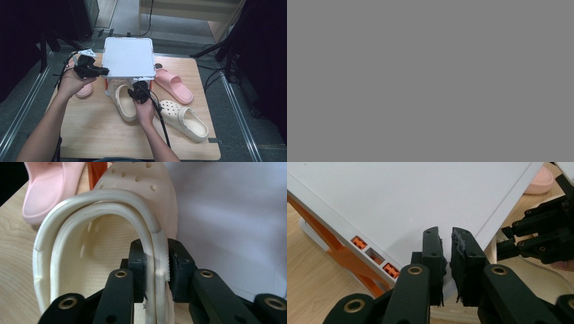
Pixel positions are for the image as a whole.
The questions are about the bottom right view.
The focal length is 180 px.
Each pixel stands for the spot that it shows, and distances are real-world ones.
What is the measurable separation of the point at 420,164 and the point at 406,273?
0.104 meters

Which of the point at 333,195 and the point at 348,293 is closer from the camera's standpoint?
the point at 333,195

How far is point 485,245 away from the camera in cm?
10.2

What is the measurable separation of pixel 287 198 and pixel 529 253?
23.6 cm

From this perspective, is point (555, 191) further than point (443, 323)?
Yes

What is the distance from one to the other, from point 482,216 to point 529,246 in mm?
101

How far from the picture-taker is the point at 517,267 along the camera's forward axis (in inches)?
12.20

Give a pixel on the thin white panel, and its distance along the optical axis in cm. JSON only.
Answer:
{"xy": [397, 191], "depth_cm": 12.0}

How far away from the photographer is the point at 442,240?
0.337 ft

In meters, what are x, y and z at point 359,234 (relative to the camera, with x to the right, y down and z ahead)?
(-0.043, -0.005, 0.108)

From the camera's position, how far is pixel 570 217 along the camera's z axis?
18.3 cm

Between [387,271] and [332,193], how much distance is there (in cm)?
6.1

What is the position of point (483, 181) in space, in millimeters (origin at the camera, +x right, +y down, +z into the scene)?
(43, -50, 145)

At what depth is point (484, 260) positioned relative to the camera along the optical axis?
0.077 metres

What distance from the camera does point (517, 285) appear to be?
0.064 metres

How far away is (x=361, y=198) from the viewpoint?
109 millimetres

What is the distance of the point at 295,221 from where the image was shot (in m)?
0.297

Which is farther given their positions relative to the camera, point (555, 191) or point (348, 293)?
point (555, 191)
